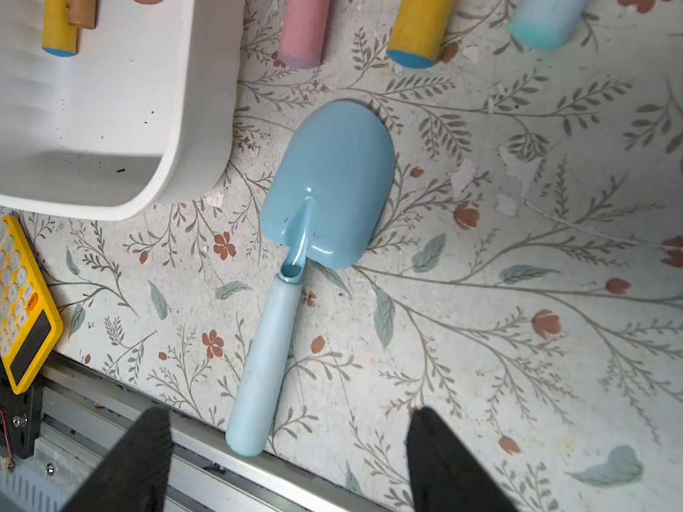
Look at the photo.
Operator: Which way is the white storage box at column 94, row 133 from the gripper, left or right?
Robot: left
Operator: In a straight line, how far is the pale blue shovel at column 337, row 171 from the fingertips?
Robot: 14.8 centimetres
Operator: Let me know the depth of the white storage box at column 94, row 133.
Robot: 34.2 centimetres
